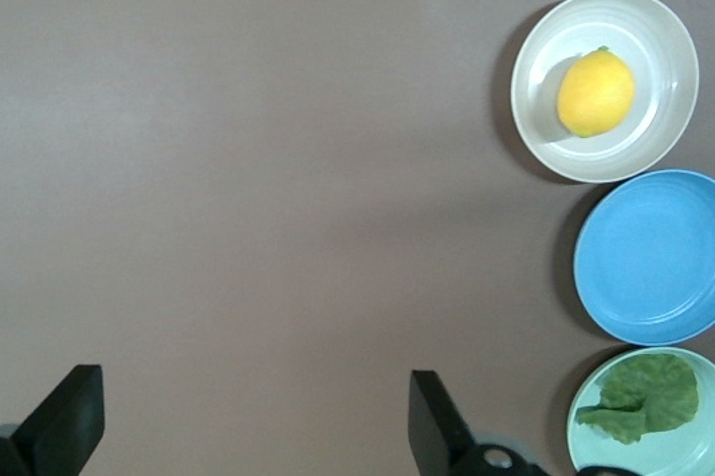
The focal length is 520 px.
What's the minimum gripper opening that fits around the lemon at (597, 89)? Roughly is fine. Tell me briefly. Somewhere near 7 centimeters.
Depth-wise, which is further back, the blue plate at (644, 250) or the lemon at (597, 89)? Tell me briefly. The blue plate is further away.
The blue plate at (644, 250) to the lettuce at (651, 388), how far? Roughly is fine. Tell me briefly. I get 16 centimeters.
